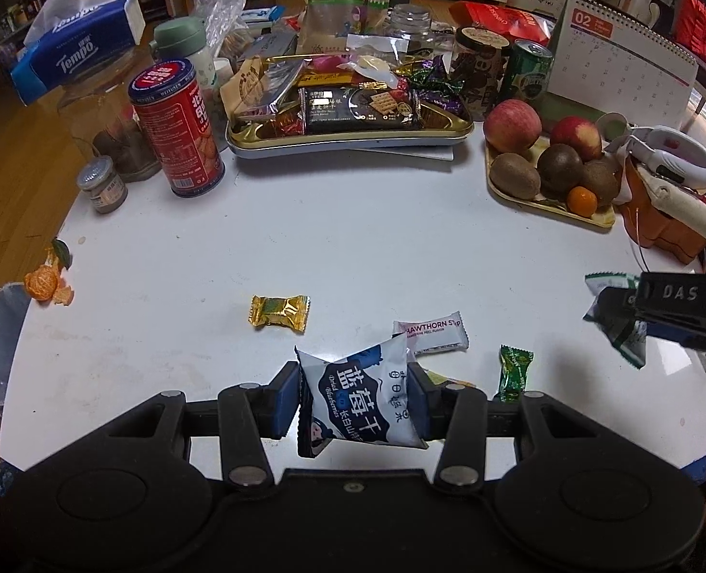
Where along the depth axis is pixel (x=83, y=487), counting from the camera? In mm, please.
Roughly 45 mm
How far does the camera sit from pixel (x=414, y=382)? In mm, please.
Roughly 123 mm
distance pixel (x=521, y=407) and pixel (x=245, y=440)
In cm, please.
Roughly 7.3 cm
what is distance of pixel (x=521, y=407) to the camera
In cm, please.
Roughly 8.8 cm
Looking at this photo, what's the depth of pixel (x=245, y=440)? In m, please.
Roughly 0.072 m
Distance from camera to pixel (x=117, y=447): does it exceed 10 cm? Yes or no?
No
